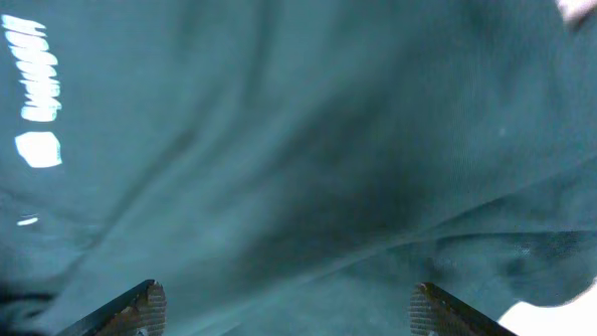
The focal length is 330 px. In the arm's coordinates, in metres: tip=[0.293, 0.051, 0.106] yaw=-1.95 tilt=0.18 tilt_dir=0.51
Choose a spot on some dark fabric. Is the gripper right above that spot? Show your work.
Dark fabric: at (331, 151)
Going straight down, the gripper lands at: (313, 178)
Offset right in the image ≈ 0.010 m
Offset up in the image ≈ 0.018 m
Image right, in the arm's axes = (cos(yaw), sin(yaw)) = (cos(-1.95), sin(-1.95)) = (-0.370, -0.929)
Image up, in the arm's axes = (-sin(yaw), cos(yaw)) = (0.929, -0.370)
Move = offset right · image right + offset up · image up = 0.010 · (-0.370, -0.929) + 0.018 · (0.929, -0.370) = (0.013, -0.016) m
Goal = tip + move = (0.293, 0.051) + (0.013, -0.016) = (0.306, 0.035) m
Length of the move = √(0.013² + (-0.016)²) = 0.021 m
Lined up (within 0.02 m)? 0.021 ≥ 0.02, so no
